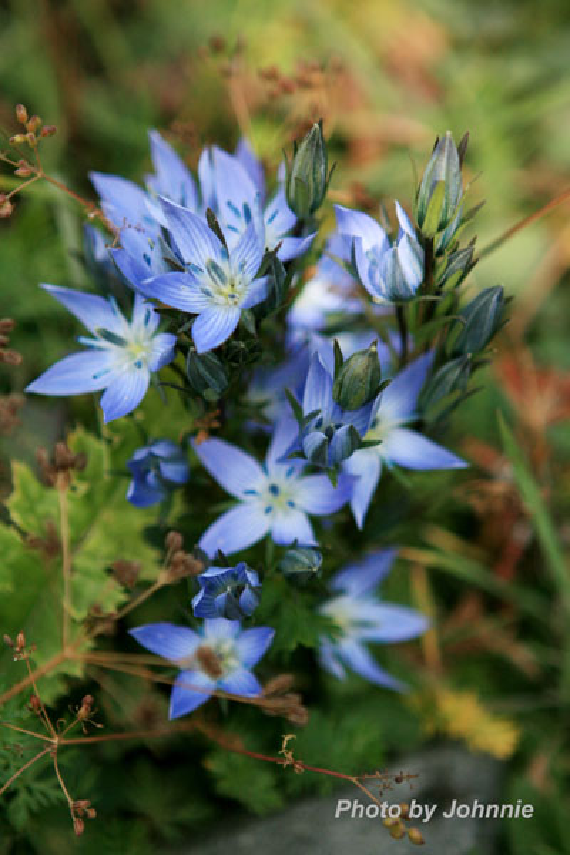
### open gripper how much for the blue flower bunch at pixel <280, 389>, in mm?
99

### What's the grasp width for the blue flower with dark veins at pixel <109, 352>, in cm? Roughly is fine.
3

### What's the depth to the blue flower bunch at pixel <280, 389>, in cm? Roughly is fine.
27

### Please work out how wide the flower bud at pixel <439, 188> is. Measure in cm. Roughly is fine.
1

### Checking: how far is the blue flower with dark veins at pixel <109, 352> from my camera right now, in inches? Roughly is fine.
10

